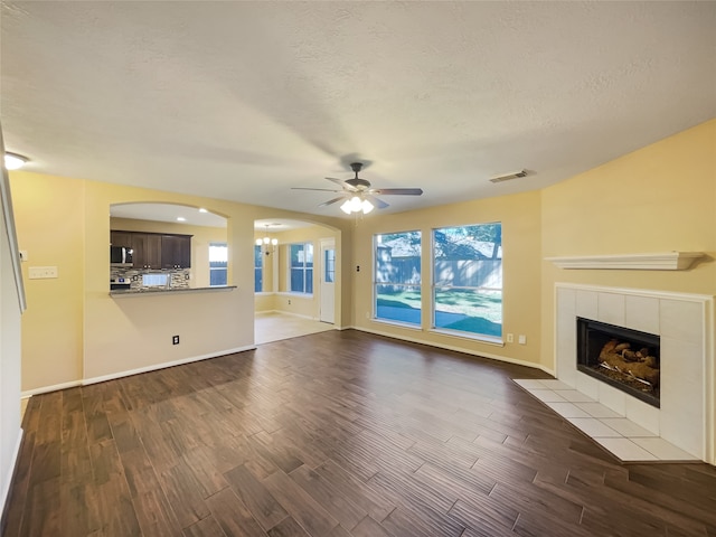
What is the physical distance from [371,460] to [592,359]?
2.83m

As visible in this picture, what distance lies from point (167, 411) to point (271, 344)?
245cm

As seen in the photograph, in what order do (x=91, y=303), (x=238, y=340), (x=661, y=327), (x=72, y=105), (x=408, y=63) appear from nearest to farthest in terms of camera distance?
1. (x=408, y=63)
2. (x=72, y=105)
3. (x=661, y=327)
4. (x=91, y=303)
5. (x=238, y=340)

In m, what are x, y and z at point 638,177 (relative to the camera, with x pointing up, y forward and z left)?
(0.85, 2.63, -2.60)

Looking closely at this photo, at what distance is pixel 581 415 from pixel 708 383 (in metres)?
0.96

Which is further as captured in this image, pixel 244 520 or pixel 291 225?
pixel 291 225

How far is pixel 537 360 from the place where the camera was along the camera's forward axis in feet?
13.1

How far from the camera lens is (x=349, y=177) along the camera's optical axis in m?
3.33

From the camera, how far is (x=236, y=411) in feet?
9.23

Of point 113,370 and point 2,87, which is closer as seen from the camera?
point 2,87

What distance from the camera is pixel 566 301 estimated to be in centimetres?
348

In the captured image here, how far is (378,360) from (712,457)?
10.5 ft

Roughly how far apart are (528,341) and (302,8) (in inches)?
177

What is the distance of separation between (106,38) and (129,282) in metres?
6.39

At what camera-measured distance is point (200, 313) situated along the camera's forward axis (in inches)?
173

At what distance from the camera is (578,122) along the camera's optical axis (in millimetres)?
2107

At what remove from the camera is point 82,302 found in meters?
3.49

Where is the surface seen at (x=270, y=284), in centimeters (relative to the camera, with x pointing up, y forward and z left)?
(-52, 913, 283)

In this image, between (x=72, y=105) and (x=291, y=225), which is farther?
(x=291, y=225)

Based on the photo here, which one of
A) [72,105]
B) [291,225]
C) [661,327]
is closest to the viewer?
[72,105]

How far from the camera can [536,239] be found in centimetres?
402

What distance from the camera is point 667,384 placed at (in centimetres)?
234

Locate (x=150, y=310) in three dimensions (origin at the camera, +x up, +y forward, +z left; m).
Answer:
(-0.58, 3.93, 2.88)
